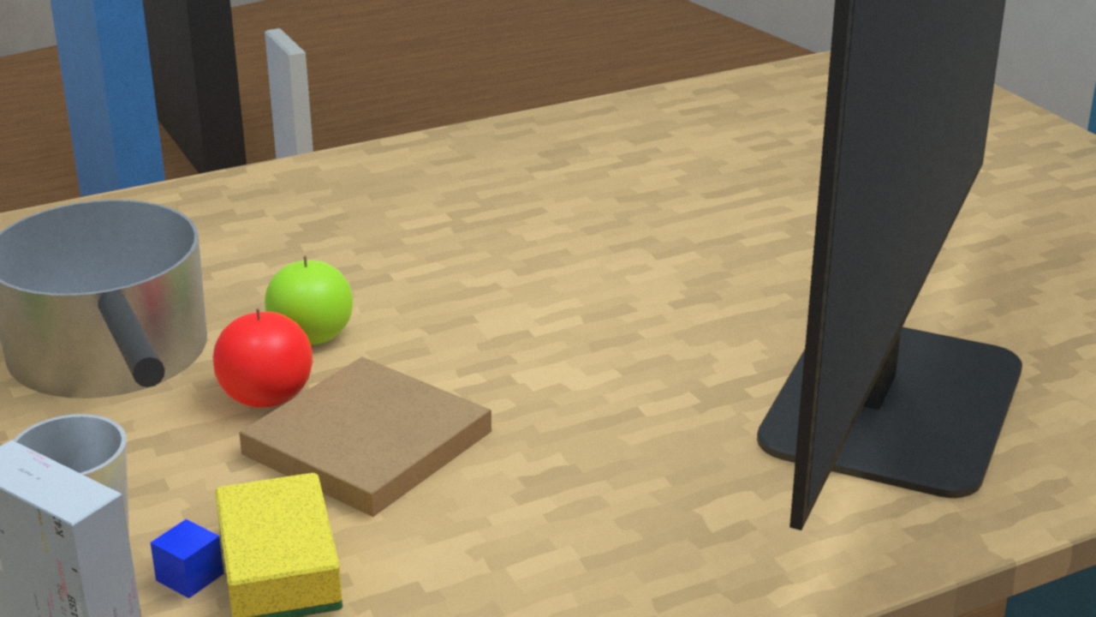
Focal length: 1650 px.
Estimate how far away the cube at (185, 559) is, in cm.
112.9
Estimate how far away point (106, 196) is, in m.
1.636
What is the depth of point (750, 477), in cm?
121.5
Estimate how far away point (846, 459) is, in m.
1.217
